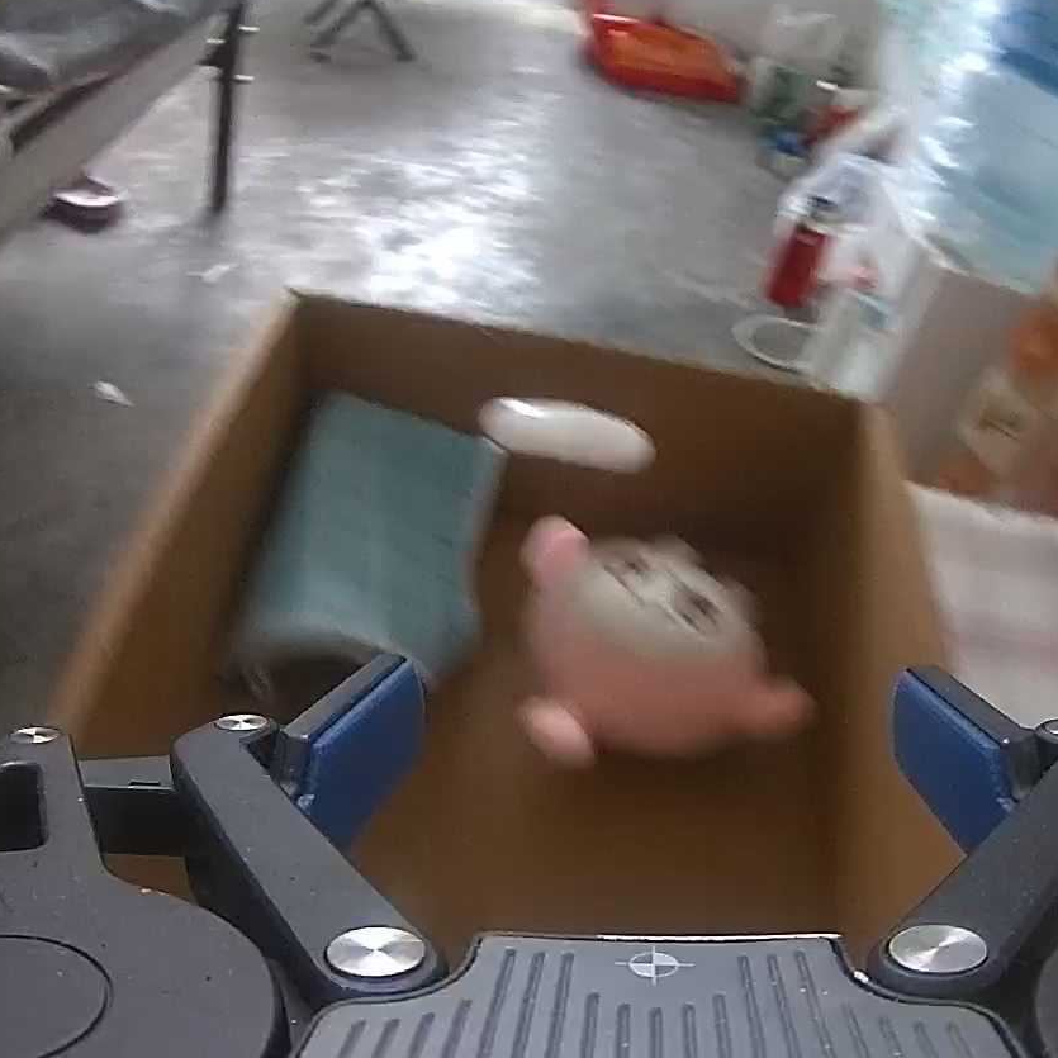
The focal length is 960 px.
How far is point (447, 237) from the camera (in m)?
1.450
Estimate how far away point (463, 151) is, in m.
1.701
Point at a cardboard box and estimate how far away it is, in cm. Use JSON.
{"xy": [806, 834], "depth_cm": 38.1}
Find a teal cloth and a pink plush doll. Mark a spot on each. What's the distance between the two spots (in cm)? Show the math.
Teal cloth: pixel (370, 548), depth ≈ 37.4 cm
Pink plush doll: pixel (651, 662), depth ≈ 36.5 cm
Offset across the image ≈ 12.2 cm
Depth offset = 37.4 − 36.5 = 0.9 cm
Distance = √(offset across the image² + depth offset²) = √(12.2² + 0.9²) = 12.2 cm
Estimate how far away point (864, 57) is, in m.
2.143
